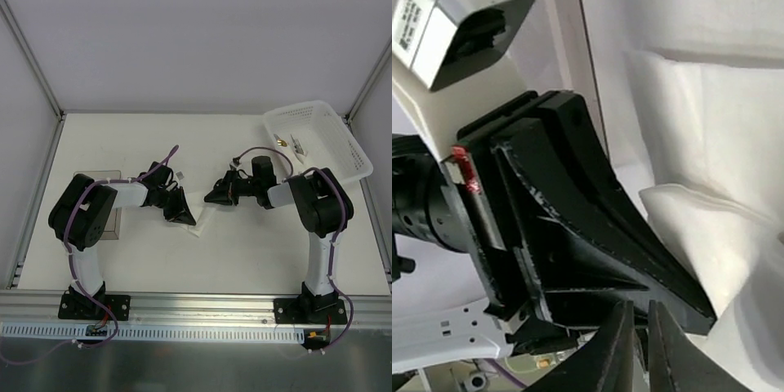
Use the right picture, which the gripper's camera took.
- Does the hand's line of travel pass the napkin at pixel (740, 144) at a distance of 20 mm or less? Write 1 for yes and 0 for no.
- 0
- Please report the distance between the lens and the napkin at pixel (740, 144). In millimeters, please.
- About 151 mm
